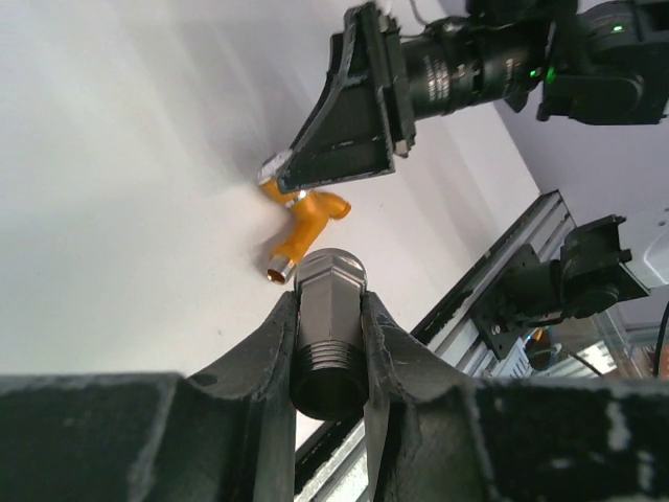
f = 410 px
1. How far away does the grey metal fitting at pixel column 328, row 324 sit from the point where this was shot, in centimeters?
Maybe 11.2 centimeters.
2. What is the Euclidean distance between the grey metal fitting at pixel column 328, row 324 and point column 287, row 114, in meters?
About 0.305 meters apart.
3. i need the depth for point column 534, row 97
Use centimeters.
The depth is 67.8 centimeters.
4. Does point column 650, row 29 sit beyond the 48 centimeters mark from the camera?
No.
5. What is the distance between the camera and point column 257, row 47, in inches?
About 14.8 inches from the camera.
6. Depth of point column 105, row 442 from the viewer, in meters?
It's 0.031 meters away.
